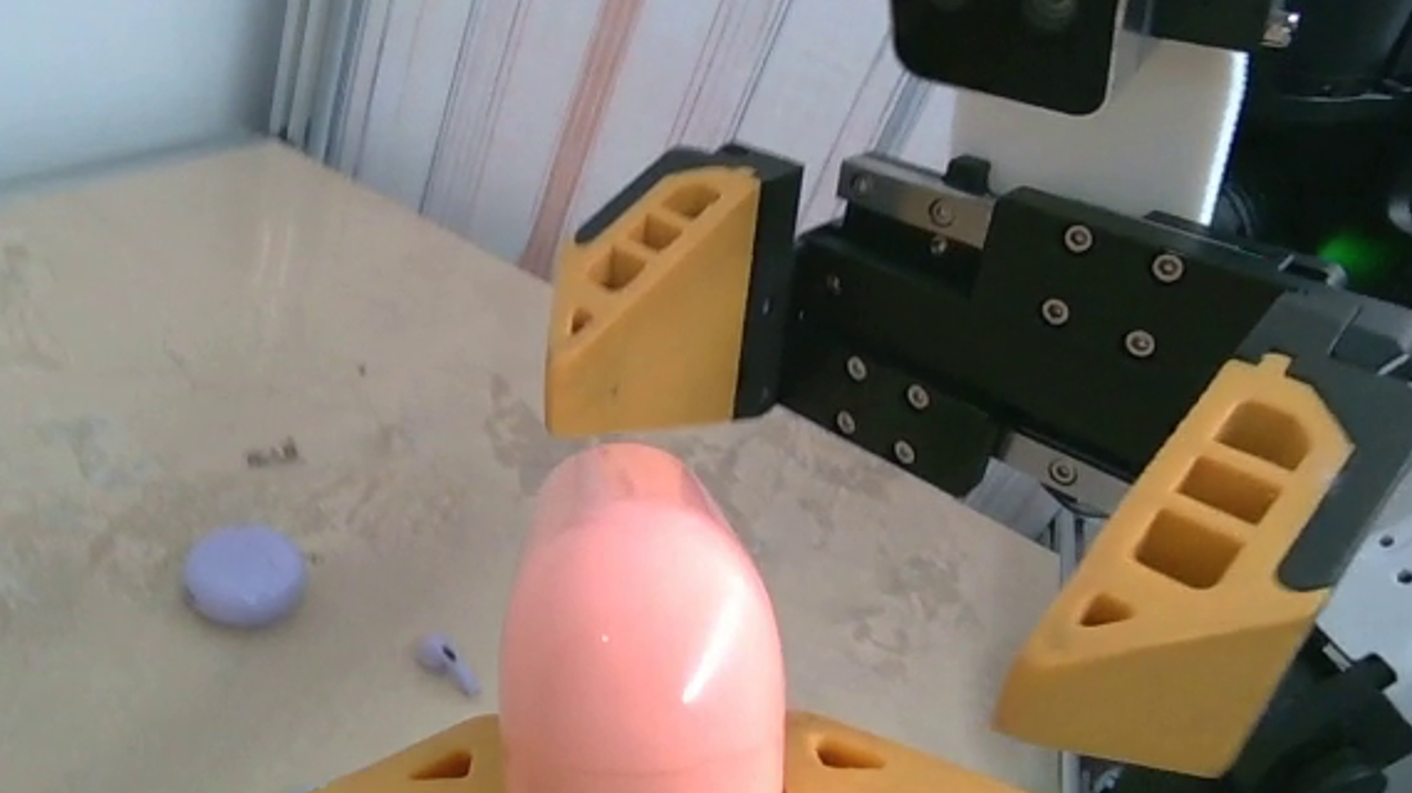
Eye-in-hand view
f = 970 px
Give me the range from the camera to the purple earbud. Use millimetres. That's 423 millimetres.
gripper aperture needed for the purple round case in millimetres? I'd put it at 48 millimetres.
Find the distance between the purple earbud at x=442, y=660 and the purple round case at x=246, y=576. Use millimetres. Somewhere around 90 millimetres.
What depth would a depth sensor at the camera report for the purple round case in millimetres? Estimated at 407 millimetres.
